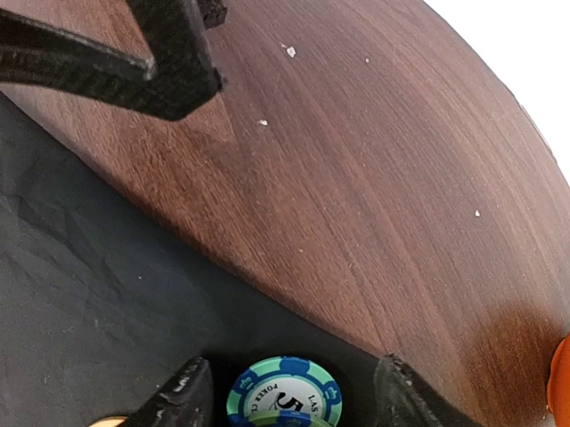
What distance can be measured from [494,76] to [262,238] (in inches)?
9.42

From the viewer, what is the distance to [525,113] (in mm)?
193

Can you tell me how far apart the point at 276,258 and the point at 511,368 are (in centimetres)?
14.4

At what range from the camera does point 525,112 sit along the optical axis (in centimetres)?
19.3

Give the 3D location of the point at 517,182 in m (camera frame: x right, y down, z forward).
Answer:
(0.153, -0.019, 0.161)

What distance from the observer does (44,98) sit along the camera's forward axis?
0.12m

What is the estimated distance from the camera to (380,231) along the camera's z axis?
129 millimetres

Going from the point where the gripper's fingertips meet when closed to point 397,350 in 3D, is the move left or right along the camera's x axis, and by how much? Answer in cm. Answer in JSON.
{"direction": "right", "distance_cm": 4.4}

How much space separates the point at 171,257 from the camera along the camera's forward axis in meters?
0.10

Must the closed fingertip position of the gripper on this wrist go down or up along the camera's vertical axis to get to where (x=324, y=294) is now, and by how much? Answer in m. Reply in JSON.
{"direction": "up", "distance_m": 0.022}

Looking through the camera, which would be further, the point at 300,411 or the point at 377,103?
the point at 377,103

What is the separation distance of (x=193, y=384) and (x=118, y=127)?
4.46 inches

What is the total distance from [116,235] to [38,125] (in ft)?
0.26

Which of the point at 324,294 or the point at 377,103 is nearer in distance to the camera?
the point at 324,294

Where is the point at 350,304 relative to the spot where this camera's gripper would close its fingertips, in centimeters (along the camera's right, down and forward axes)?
(2.3, -1.7, 2.4)

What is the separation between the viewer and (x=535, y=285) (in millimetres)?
138

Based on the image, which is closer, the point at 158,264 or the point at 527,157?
the point at 158,264

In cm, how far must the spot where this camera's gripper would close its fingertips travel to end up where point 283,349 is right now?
1.1

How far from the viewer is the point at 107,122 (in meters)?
0.12

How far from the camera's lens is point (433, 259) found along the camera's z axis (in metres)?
0.13

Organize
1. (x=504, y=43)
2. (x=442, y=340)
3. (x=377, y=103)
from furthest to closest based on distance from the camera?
(x=504, y=43) → (x=377, y=103) → (x=442, y=340)

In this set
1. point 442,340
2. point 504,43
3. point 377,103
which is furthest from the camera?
point 504,43

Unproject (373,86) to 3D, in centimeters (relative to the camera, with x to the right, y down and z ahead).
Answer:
(4.9, -7.1, 15.8)

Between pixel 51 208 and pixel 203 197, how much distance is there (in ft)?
0.22

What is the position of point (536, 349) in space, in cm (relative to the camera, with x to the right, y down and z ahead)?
(14.8, 8.2, 12.4)

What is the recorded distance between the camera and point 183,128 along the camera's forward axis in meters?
0.13

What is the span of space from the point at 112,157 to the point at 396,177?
0.13 m
